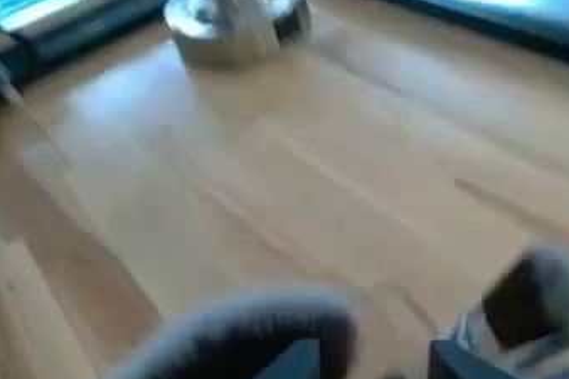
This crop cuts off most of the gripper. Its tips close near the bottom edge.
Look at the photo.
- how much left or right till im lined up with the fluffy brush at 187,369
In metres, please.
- left: 0.041 metres
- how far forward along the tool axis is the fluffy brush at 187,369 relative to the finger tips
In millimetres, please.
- 6 millimetres
